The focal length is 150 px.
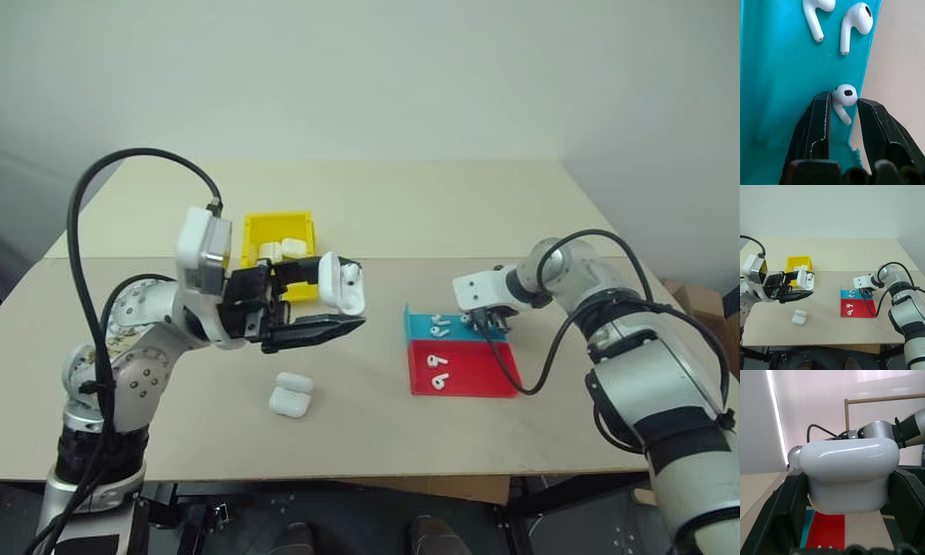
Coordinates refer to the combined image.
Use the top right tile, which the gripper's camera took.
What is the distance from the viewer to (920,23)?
0.12 metres

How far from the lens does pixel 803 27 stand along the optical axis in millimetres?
94

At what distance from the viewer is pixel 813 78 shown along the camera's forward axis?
0.346ft

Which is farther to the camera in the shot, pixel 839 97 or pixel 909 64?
pixel 909 64

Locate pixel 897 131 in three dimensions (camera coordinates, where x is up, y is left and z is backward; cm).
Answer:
(-1.7, -2.8, -6.5)

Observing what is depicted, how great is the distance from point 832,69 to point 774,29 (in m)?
0.04

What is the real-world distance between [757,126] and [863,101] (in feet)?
0.22

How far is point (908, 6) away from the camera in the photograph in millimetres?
115

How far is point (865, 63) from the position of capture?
11.4cm

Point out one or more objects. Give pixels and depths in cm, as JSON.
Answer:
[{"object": "blue tray", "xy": [774, 96], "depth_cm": 9.9}]

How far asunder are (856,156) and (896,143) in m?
0.06

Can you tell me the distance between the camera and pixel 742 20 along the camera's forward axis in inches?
2.45

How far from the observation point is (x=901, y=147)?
6.0 centimetres

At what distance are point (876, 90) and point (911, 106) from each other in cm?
4.9

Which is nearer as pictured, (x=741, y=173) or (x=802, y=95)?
(x=741, y=173)

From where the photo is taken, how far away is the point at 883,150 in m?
0.06

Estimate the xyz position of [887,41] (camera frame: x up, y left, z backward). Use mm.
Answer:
(39, -42, -116)
